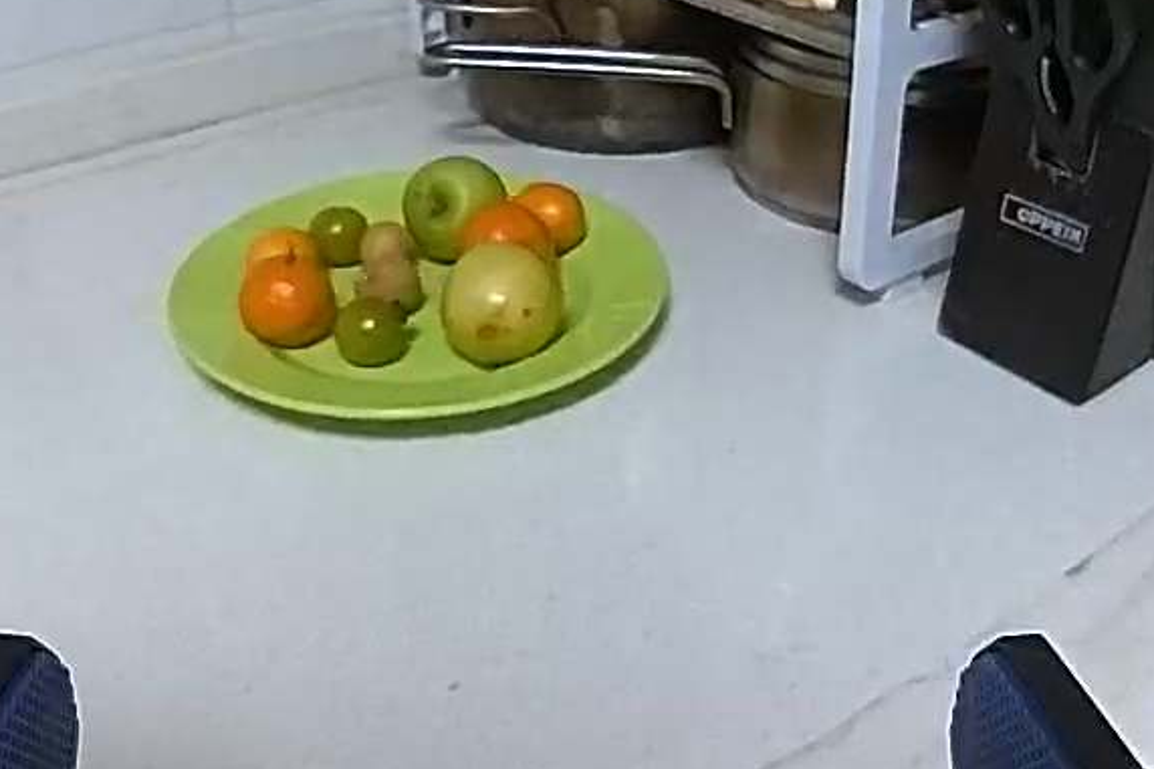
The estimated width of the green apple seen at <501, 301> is 4.8 cm.
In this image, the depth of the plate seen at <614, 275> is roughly 55.1 cm.
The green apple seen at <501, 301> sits 48.3 cm from the camera.
